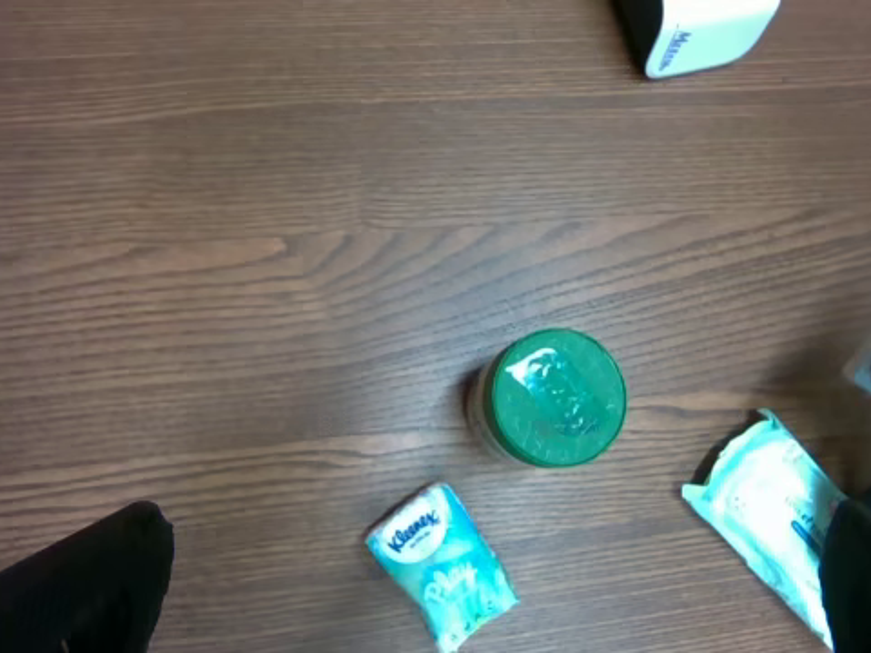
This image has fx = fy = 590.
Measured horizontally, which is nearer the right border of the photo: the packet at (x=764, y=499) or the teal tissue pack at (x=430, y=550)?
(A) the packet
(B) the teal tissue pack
(A)
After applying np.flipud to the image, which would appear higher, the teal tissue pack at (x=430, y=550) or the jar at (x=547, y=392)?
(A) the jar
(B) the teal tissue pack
(B)
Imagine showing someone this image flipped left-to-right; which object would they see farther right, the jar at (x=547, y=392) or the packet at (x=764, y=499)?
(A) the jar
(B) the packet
(A)
